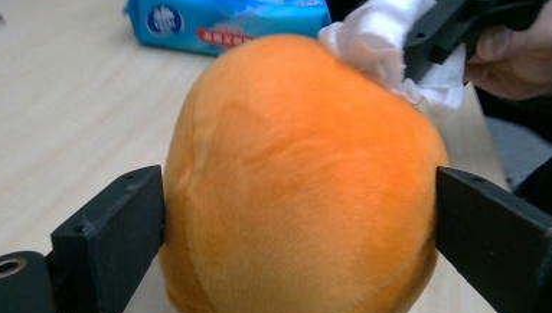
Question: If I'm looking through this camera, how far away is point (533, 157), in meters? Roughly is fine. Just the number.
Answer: 1.43

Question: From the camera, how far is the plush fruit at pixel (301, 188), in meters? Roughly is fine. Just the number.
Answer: 0.09

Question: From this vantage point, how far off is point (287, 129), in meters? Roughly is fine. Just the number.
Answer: 0.09

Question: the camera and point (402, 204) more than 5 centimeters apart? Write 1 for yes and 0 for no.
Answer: 1

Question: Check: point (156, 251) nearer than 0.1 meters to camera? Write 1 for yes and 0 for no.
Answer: 1

